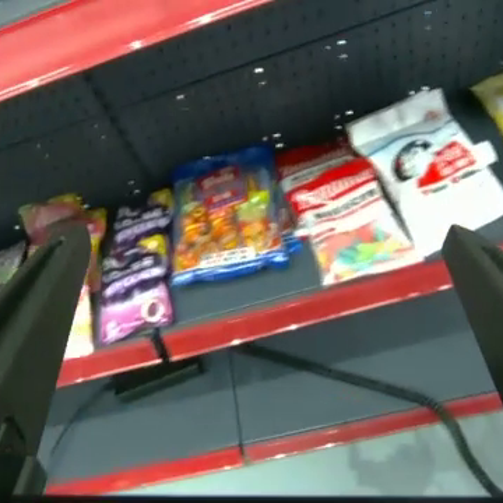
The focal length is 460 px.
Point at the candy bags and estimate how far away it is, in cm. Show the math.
Location: (222, 217)
Edge pixels: (171, 229), (287, 201)
Size in pixels = √((287 - 171)² + (229 - 201)²) = 119 px
Real size ≈ 17.0 cm
Distance = focal length × real size / size in pixels = 460 × 17.0 / 119 = 65.7 cm
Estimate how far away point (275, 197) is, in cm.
66.0
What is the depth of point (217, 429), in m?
0.894
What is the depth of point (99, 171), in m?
0.741
